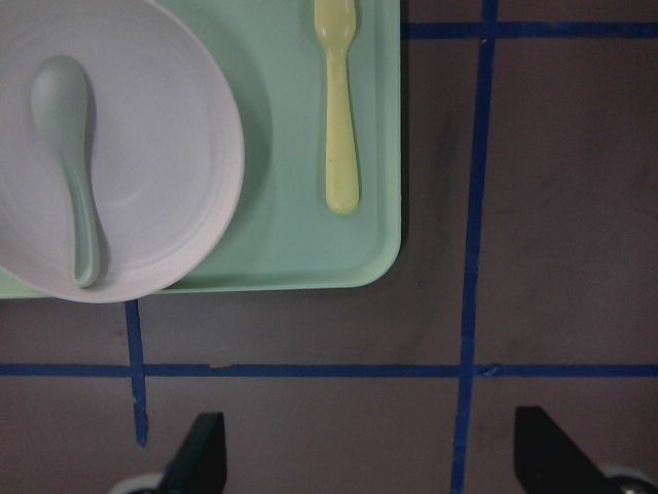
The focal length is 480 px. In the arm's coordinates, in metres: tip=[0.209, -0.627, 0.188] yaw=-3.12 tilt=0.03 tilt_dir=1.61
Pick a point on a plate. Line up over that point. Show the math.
Plate: pixel (168, 144)
Going straight down, the gripper lands at: (350, 296)
Gap right in the image ~ -0.119 m
Gap up in the image ~ 0.108 m
Image right, in the arm's axes = (cos(yaw), sin(yaw)) = (cos(-3.12), sin(-3.12)) = (-1.000, -0.022)
Image up, in the arm's axes = (-sin(yaw), cos(yaw)) = (0.022, -1.000)
Move = gap right * image right + gap up * image up = -0.119 * (-1.000, -0.022) + 0.108 * (0.022, -1.000) = (0.121, -0.105) m
Target = tip + move = (0.209, -0.627) + (0.121, -0.105) = (0.330, -0.732) m
Distance to move = sqrt(0.121**2 + (-0.105)**2) = 0.160 m
Lined up before the move (within 0.02 m)? 0.160 >= 0.02, so no
